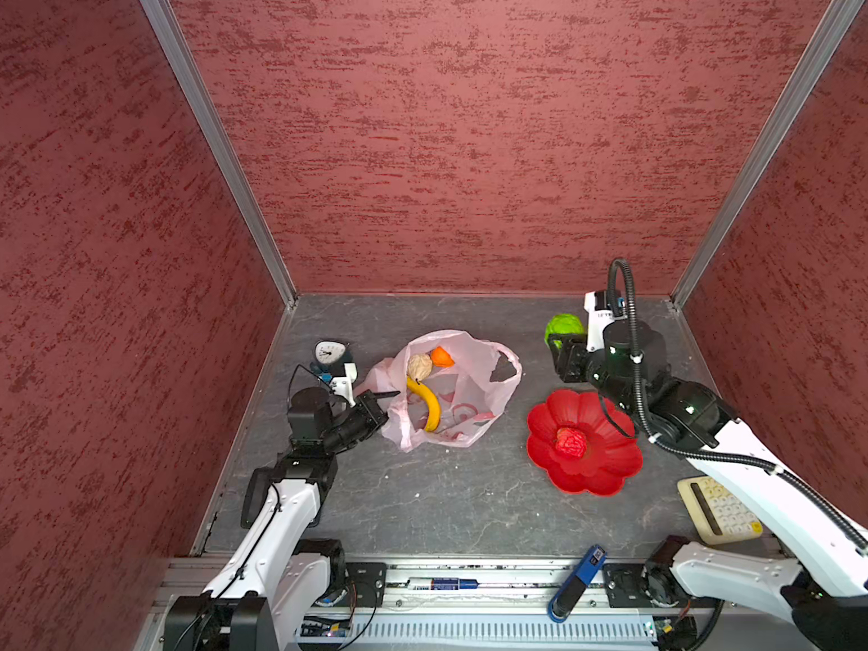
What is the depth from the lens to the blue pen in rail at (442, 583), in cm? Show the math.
Opposite edges: (407, 583), (478, 583)
Real size ~ 13.1 cm
Size in the image = 478 - 407 = 71 px
Focal length ~ 410 px
Distance from the camera = focal length * real size / size in the image = 410 * 13.1 / 71 = 75.6 cm
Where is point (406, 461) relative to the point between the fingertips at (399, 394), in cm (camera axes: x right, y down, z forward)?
0.1, 16.4, 9.4
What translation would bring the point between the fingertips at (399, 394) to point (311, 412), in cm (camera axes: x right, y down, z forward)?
-10.1, -0.1, -19.9
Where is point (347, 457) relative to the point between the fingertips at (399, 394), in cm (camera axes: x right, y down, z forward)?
-13.1, 15.5, 9.3
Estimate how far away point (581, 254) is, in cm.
115.4
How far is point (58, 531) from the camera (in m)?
0.562
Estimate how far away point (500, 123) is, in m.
0.868
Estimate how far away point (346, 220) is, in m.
1.067
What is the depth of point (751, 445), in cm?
45.3
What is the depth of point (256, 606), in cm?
40.7
